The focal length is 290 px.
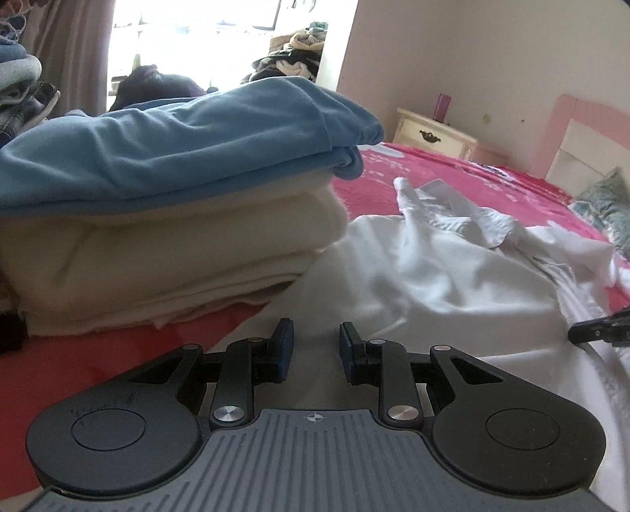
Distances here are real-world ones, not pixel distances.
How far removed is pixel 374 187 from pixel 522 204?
49.8 centimetres

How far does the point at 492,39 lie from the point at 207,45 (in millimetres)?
2425

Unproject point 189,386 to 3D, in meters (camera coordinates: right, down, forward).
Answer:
(-0.036, 0.036, 0.072)

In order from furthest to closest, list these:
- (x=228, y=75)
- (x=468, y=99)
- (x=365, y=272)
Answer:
(x=228, y=75) > (x=468, y=99) > (x=365, y=272)

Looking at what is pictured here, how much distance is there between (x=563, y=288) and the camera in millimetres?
263

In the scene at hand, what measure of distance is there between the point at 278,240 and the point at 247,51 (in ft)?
9.924

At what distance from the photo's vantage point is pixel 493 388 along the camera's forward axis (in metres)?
0.063

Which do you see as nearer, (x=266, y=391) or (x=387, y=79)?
(x=266, y=391)

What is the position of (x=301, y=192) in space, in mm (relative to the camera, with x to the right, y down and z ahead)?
(-9, -36, 156)

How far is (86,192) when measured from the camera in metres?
0.081

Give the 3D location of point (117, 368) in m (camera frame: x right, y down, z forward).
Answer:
(-0.098, 0.053, 0.112)

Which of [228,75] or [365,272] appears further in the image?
[228,75]

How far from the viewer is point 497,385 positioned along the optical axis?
6.3 cm

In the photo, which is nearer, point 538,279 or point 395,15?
point 538,279

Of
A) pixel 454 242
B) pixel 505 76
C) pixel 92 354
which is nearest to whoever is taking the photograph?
pixel 92 354

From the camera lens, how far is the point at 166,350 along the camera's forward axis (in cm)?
12.9

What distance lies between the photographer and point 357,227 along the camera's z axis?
0.228 metres

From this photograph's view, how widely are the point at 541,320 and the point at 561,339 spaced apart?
0.102 feet

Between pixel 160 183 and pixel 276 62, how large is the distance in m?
1.909

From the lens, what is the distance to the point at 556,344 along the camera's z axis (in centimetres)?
17.3

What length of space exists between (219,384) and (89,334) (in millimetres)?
109

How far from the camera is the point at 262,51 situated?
2358mm

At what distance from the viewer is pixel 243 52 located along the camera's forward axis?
230.1 cm
